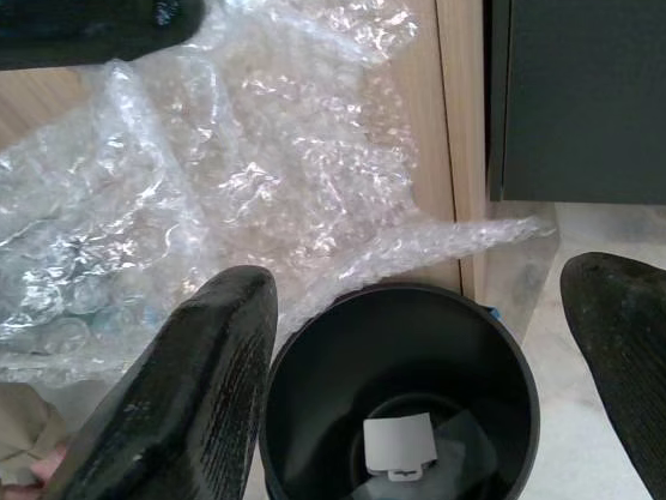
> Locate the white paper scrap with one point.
(399, 445)
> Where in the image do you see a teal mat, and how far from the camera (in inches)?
not in frame
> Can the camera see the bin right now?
yes
